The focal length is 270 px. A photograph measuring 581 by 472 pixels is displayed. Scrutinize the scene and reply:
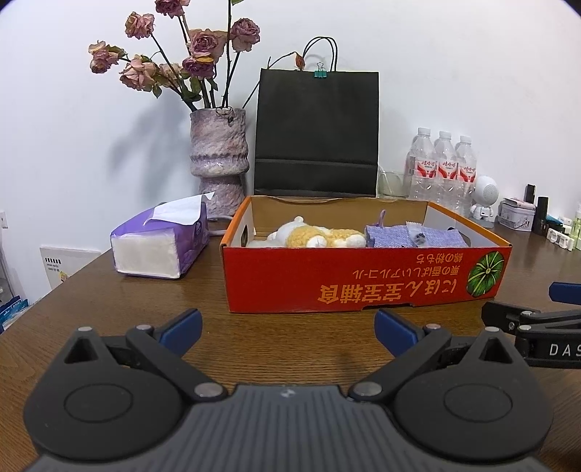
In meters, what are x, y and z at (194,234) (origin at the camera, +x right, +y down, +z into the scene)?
(-0.128, -0.013, 0.354)

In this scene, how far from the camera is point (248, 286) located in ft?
0.798

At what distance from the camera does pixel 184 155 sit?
66.0 cm

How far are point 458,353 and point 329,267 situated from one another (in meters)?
0.162

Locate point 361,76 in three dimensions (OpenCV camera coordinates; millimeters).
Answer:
(148, -344, 467)

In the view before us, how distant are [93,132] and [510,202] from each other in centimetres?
128.4

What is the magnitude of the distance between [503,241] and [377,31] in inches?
23.36

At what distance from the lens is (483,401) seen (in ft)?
0.145

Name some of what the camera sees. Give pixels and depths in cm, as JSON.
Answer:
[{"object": "plush toy", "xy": [316, 236], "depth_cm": 30.5}, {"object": "box", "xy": [363, 280], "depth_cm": 24.5}]

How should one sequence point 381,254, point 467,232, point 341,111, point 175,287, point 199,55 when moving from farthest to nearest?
1. point 341,111
2. point 199,55
3. point 467,232
4. point 175,287
5. point 381,254

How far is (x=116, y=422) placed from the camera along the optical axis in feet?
0.130

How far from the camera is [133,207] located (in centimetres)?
71.9

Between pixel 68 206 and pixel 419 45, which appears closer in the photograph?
pixel 419 45

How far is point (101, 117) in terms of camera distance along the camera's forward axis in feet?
2.058

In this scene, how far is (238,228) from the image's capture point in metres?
0.310

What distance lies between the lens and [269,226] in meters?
0.459

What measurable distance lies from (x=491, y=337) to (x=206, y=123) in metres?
0.574

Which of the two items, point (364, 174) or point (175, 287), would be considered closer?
point (175, 287)
